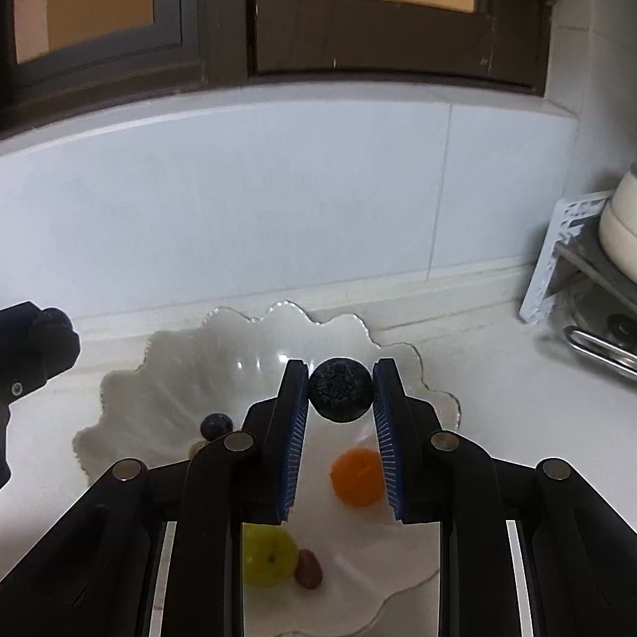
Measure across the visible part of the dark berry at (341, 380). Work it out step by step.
True span ≈ 2.0 cm
Endpoints: (341, 357), (341, 422)
Span in pixels = 422 - 357 = 65 px
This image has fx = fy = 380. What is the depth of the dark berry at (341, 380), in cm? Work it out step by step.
Depth = focal length * true span / span in pixels = 380 * 2.0 / 65 = 11.7 cm
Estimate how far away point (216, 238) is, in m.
0.326
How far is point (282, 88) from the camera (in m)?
0.307
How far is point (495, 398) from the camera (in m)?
0.338
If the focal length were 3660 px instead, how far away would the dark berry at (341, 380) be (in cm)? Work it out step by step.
Depth = focal length * true span / span in pixels = 3660 * 2.0 / 65 = 112.6 cm
